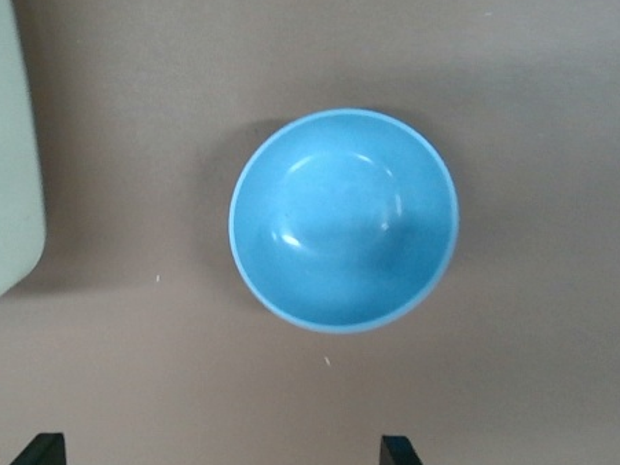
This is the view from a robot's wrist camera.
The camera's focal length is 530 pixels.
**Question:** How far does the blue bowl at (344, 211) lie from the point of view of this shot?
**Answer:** Its depth is about 35.3 centimetres.

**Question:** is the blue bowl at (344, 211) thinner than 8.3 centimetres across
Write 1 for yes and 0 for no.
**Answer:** 0

